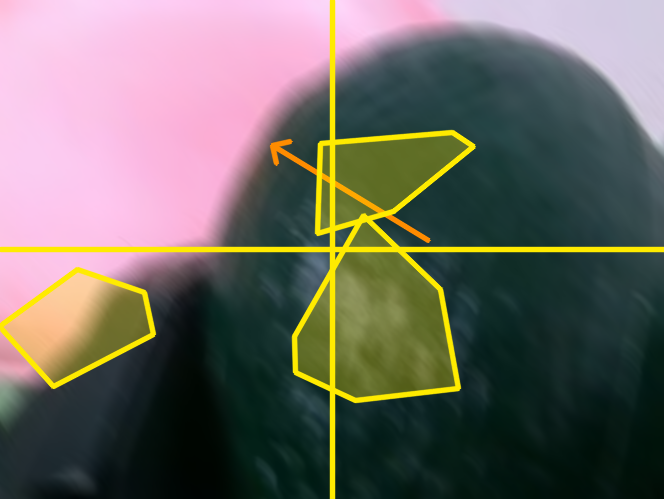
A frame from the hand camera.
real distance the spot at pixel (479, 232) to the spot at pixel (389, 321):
1cm
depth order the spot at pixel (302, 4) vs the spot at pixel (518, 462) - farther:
the spot at pixel (302, 4)
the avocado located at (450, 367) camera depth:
6cm
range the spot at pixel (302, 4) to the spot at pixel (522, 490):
23cm
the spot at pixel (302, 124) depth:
8cm
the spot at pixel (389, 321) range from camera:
6cm
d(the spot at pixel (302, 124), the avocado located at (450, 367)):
3cm
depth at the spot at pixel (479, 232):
7cm
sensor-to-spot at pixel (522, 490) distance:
6cm
